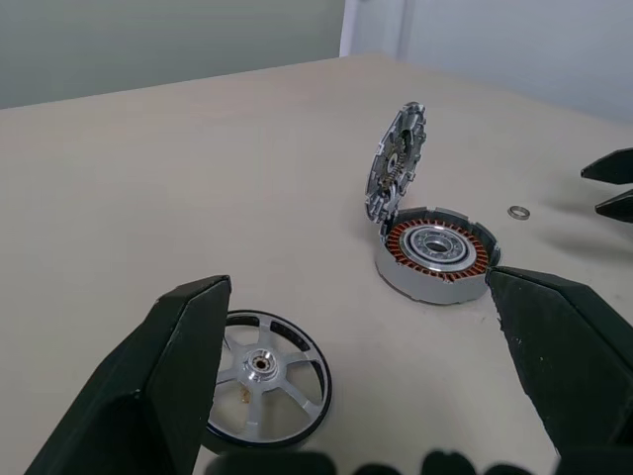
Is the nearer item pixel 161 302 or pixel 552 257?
pixel 161 302

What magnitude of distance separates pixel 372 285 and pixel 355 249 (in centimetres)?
3.6

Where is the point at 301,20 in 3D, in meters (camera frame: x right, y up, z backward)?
(-0.039, 0.530, -0.930)

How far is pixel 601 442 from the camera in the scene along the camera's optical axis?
63 millimetres

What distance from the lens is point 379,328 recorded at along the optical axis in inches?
9.32

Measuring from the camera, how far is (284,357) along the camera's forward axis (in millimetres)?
205

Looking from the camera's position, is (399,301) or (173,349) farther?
(399,301)

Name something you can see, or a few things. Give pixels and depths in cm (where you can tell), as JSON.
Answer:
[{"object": "desk", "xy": [197, 168]}, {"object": "spoked rotor", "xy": [265, 377], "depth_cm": 19.5}]

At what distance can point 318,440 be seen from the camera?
179 mm

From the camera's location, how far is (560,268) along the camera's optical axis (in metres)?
0.298

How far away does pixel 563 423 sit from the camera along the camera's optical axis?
73mm

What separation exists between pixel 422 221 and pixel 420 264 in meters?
0.057

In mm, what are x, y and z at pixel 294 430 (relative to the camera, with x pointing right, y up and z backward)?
(-11, -87, -178)

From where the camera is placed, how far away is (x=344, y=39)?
1.030m

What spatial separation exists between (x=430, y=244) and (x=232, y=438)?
0.184 metres

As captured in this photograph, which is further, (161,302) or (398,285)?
(398,285)

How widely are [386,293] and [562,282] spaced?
0.607ft

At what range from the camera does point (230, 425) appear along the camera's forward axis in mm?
177
